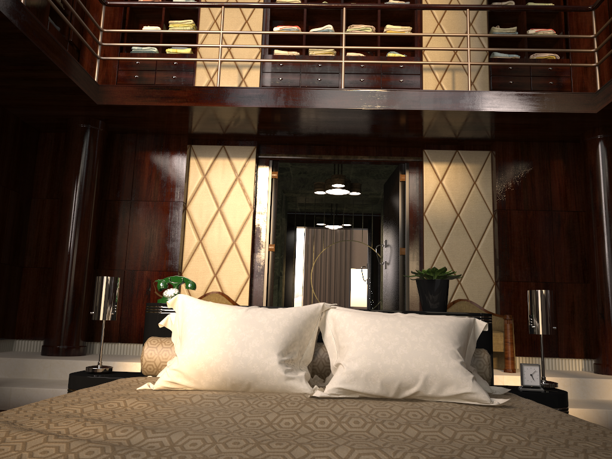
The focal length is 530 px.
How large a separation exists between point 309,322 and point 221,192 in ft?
10.4

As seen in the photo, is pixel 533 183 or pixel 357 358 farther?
pixel 533 183

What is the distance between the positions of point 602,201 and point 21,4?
426 cm

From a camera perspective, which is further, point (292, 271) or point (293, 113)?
point (292, 271)

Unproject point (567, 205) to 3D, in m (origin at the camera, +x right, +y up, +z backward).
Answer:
(2.22, 0.20, -4.50)

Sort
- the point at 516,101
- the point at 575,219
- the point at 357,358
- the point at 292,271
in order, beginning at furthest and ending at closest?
the point at 292,271, the point at 575,219, the point at 516,101, the point at 357,358

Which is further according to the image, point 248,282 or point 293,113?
point 248,282

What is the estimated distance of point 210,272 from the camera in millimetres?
4596

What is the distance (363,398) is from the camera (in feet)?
5.08

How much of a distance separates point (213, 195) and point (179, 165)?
1.29 feet

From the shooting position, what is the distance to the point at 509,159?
4.59 m

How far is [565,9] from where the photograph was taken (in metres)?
4.15

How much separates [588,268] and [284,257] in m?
3.37

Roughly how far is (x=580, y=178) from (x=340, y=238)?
2.84 m

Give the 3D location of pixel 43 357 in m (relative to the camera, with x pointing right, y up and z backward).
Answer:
(-1.93, -0.94, -3.90)

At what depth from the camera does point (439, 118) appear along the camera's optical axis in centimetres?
415

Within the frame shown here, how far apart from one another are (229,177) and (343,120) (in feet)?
3.82

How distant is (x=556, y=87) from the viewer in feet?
15.9

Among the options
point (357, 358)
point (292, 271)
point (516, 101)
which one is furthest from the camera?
point (292, 271)

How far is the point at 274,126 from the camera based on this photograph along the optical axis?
4.44 metres

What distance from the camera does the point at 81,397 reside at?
1.42m

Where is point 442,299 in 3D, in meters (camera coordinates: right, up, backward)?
(0.61, -0.31, -2.37)

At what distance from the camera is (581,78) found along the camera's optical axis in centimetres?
484
